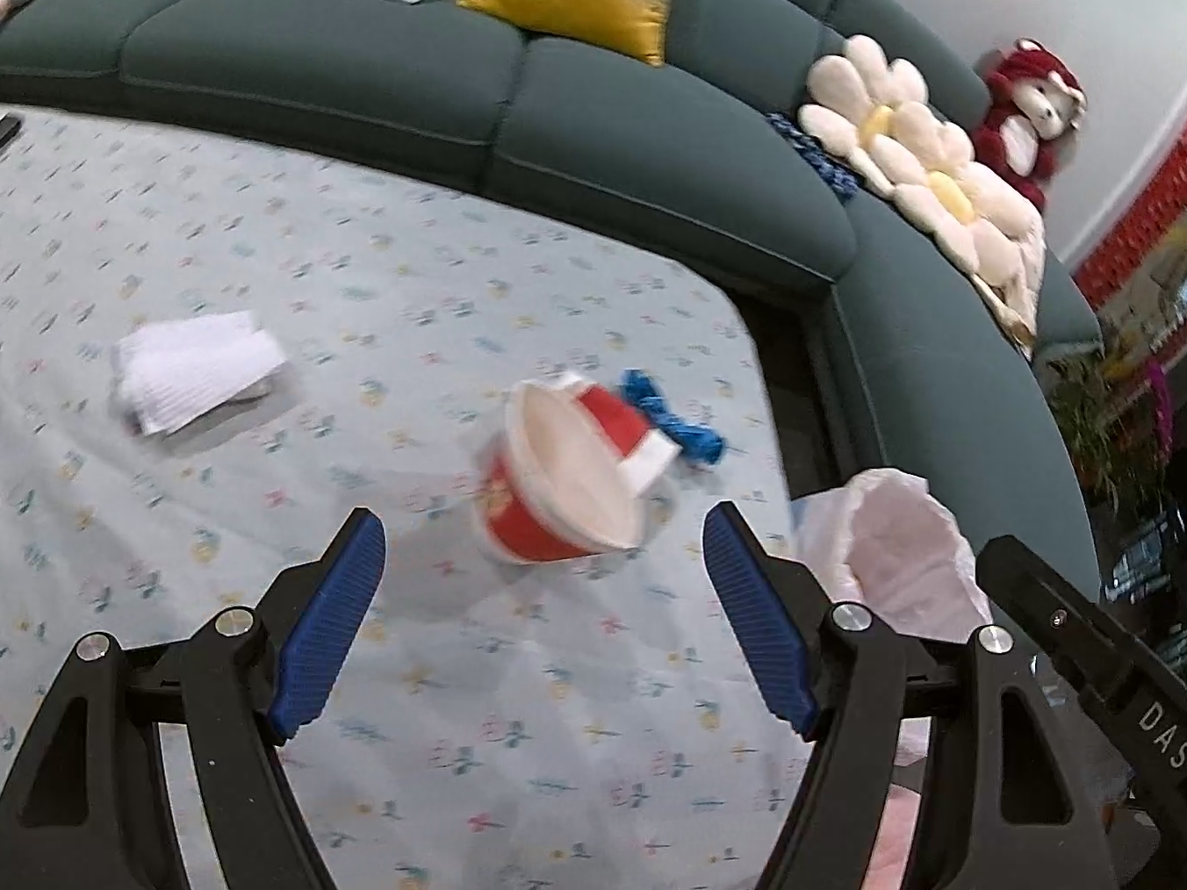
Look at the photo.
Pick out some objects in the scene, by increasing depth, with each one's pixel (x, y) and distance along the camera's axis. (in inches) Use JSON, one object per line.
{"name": "red and white paper cup", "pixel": [568, 476], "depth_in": 9.3}
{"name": "white folded cloth", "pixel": [171, 374], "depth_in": 10.0}

